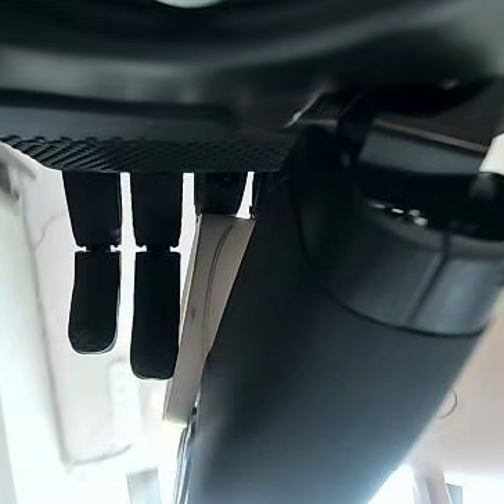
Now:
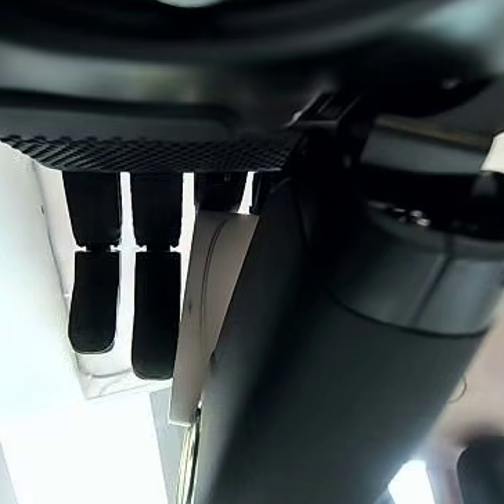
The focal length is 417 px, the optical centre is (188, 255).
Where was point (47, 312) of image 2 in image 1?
[49, 425]
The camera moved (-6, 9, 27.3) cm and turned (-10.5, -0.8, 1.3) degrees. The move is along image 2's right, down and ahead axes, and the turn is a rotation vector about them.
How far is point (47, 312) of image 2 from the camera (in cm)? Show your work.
Match in image 1: (49, 425)
Lens distortion: small
With the camera's turn undone = (49, 425) rotated by (10.5, 0.8, -1.3) degrees = (66, 343)
Parallax in y = 343 − 312 = 31 px
Pixels from centre = 343 − 255 = 88 px
Depth = (focal length × move down − pixels from centre × move ahead) ÷ parallax = (417 × 9 − 88 × 27.3) ÷ 31 = (3753 − 2402.4) ÷ 31 = 1350.6 ÷ 31 = 43.6 cm
